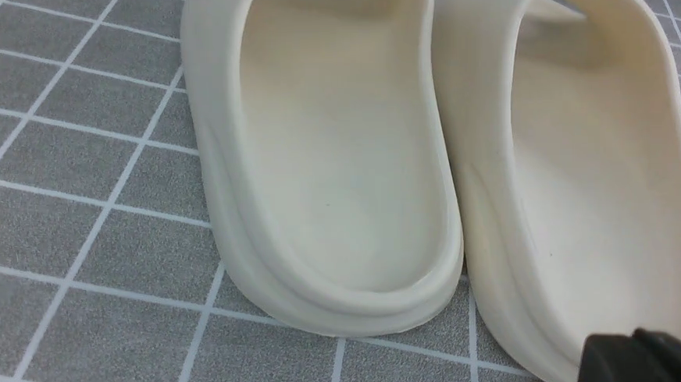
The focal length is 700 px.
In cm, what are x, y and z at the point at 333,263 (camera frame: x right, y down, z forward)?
(-0.3, 2.6, 25.0)

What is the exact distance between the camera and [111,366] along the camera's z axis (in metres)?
0.224

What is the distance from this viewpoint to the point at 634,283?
0.867ft

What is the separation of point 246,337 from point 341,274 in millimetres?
39

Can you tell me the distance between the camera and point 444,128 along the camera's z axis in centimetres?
29.8

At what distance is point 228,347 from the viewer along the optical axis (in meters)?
0.235

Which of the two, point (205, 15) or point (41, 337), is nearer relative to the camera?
point (41, 337)

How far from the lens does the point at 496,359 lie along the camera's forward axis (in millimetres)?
249

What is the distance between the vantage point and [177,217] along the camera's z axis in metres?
0.274

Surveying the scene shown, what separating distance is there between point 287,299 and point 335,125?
9.6cm

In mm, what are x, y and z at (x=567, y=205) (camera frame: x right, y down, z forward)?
(94, 6, 290)

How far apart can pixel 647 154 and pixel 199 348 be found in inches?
7.73

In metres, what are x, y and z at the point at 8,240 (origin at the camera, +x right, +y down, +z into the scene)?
(-0.117, 0.018, 0.253)

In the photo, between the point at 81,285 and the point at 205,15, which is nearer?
the point at 81,285

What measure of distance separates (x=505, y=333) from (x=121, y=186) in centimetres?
15.7

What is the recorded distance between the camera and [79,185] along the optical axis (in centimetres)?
27.7

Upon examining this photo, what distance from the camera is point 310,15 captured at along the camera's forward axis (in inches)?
12.76

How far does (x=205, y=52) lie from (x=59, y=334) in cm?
12.2

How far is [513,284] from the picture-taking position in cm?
24.3

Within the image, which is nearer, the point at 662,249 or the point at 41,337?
the point at 41,337

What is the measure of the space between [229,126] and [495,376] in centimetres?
12.8
